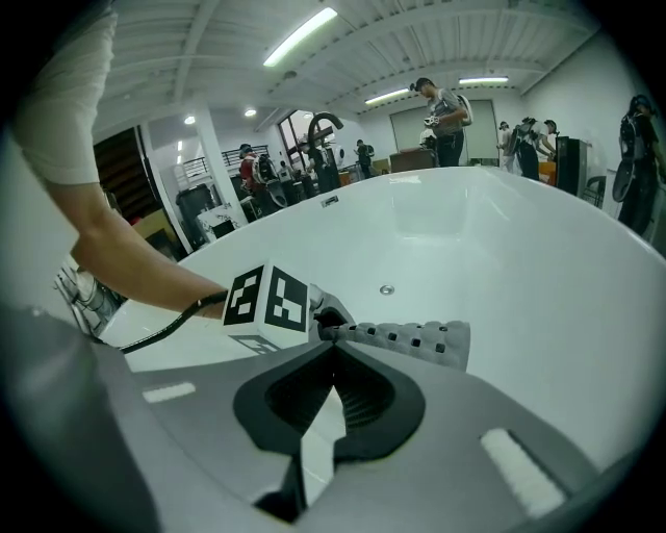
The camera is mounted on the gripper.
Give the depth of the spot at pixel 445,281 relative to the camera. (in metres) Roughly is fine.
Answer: 0.63
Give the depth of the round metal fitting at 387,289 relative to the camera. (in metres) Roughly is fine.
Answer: 0.71
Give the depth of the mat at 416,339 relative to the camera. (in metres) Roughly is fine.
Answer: 0.17
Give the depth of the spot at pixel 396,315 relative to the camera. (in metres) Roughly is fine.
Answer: 0.58
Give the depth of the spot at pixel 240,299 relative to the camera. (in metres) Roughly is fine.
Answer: 0.14
